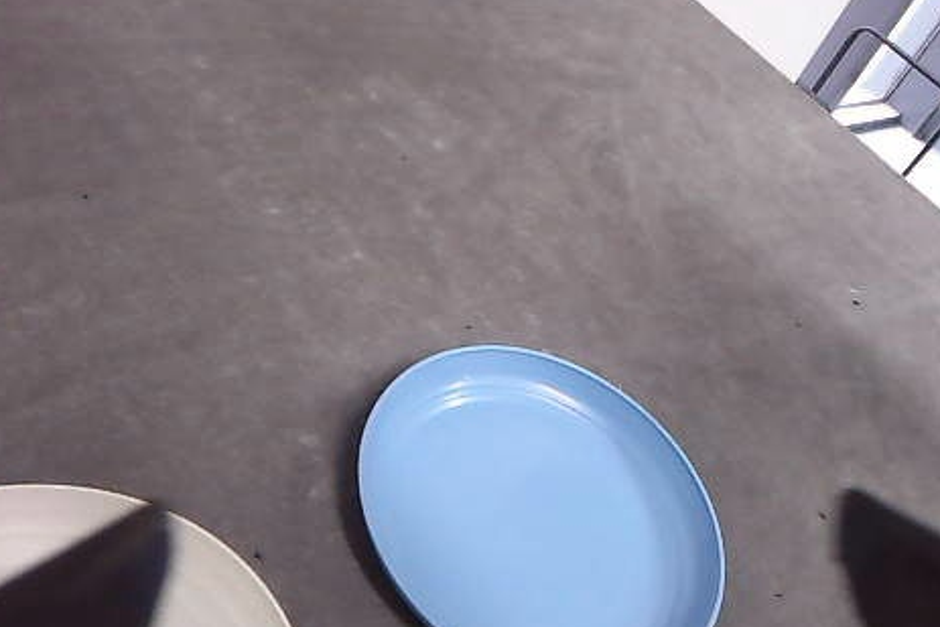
Question: How far left or right of the fingertips is the blue plate at (541, 520)? Answer in metres. Tell me briefly.
Answer: Roughly 0.016 metres to the right.

Question: Determine if the end effector, advanced 0.2 metres along its pointing direction, would still be short of the blue plate at (541, 520).
Answer: yes

